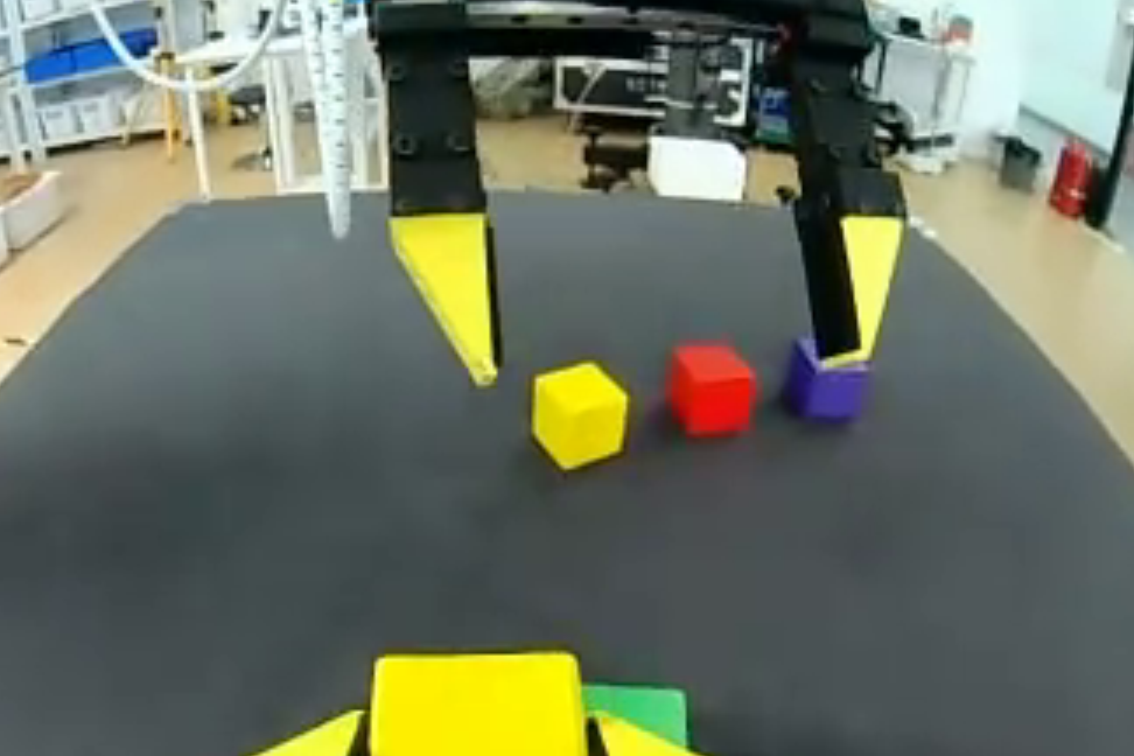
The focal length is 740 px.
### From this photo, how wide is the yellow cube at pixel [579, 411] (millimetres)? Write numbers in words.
Thirty-nine millimetres

